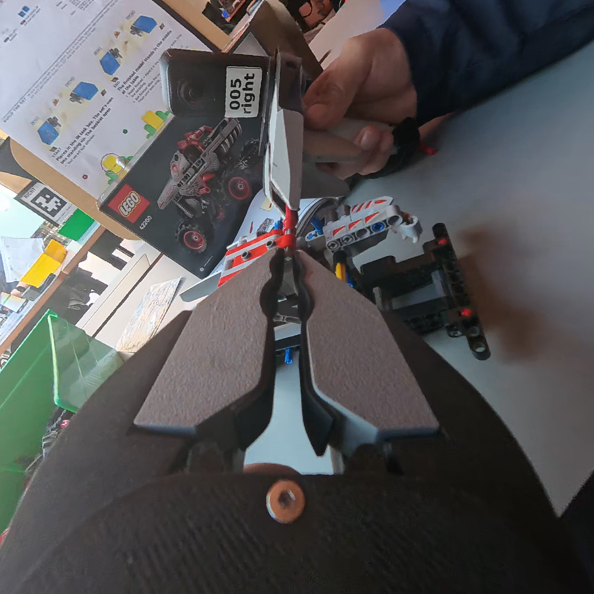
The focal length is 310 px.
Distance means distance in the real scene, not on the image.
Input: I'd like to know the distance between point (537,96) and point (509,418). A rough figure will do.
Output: 22 centimetres
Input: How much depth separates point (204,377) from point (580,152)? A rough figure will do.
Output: 10 centimetres
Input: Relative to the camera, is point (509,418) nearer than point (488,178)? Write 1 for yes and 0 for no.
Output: 1
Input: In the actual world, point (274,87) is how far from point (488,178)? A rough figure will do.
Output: 16 centimetres
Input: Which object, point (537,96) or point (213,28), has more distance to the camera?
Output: point (213,28)
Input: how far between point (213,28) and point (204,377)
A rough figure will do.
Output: 58 centimetres
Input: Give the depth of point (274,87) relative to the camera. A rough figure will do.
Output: 21 centimetres
